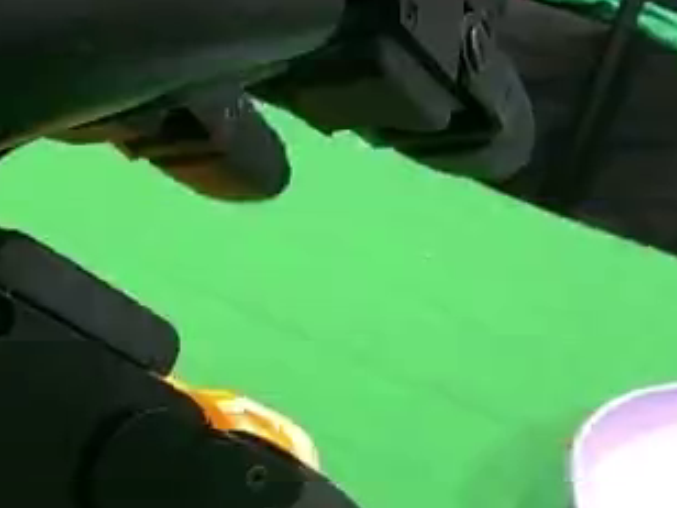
- The surface at (x=592, y=38) and the surface at (x=383, y=243): distance, in inches?
- 24.8 inches
- Am I right that the surface at (x=256, y=374) is closer to the camera than the surface at (x=592, y=38), or not? Reply YES or NO.
- YES
- What's the front-to-back distance from the surface at (x=383, y=243) to the surface at (x=363, y=181), relative to the camera, in inches?
- 3.2 inches
- Where along the depth axis is the surface at (x=552, y=71), counting from the camera, in inches?
- 39.4 inches
- Who's closer to the camera, the surface at (x=607, y=493) or the surface at (x=649, y=117)?
- the surface at (x=607, y=493)
- What's the distance between the surface at (x=552, y=71) and the surface at (x=649, y=117), in inches?
- 4.8 inches
- How long would a straight line from the surface at (x=256, y=374) to the surface at (x=607, y=493) be, in inches?
- 4.9 inches
